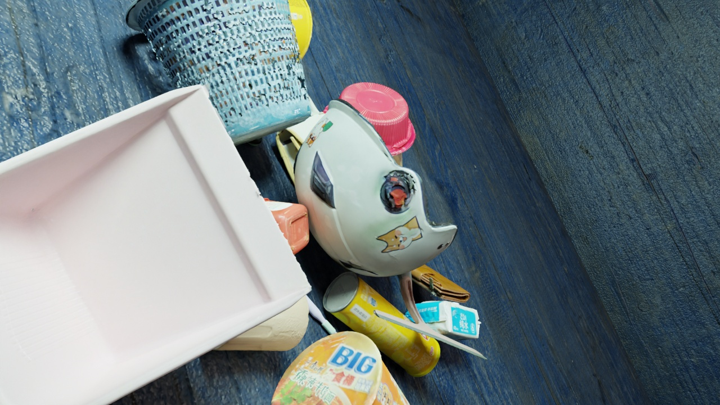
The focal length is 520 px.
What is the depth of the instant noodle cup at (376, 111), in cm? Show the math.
Opposite edges: (351, 84), (409, 148)
Real size ≈ 16.9 cm
Apparent size = √((409 − 351)² + (148 − 84)²) = 86 px
Distance = focal length × real size / apparent size = 520 × 16.9 / 86 = 102.2 cm
